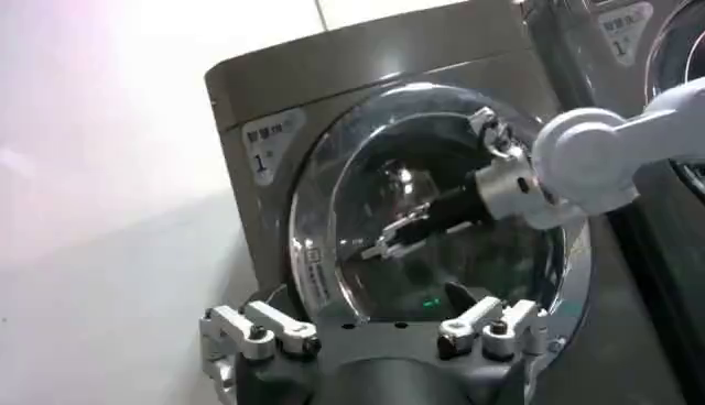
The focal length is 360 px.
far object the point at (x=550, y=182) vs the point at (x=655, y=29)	the point at (x=655, y=29)
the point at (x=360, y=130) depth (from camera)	25.3 inches
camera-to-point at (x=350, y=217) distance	26.2 inches
